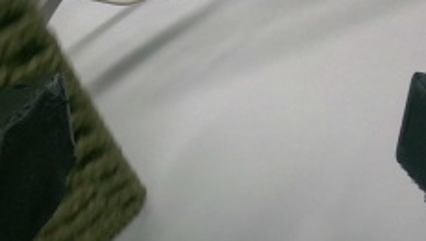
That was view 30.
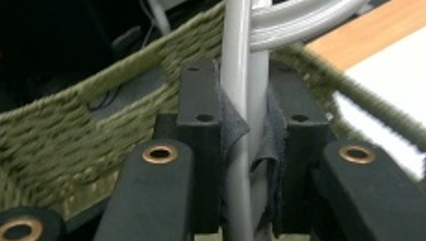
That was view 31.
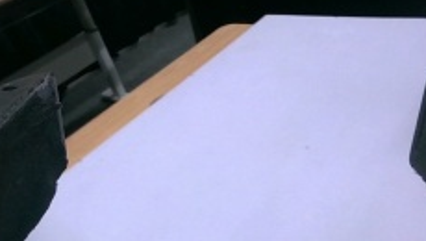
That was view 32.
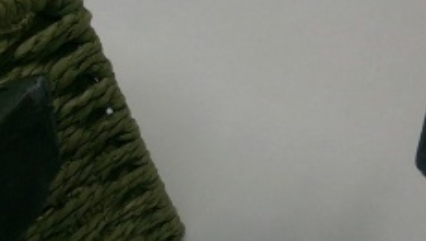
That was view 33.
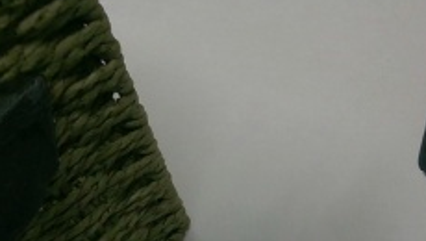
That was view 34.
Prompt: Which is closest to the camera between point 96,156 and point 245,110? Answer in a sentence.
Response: The nearer one is point 96,156.

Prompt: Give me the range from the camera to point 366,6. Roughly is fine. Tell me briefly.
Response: Close to 0.26 m.

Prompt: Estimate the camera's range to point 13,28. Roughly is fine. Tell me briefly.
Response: 0.08 m from the camera.

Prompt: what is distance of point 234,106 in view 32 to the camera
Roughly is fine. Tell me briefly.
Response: Estimated at 0.48 m.

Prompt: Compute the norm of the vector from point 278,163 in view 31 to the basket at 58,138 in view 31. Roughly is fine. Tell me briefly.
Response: Looks like 0.33 m.

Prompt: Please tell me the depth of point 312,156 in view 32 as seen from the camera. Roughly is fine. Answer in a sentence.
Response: It's about 0.37 m away.

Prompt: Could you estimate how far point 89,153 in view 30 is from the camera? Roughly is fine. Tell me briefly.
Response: 0.15 m or so.

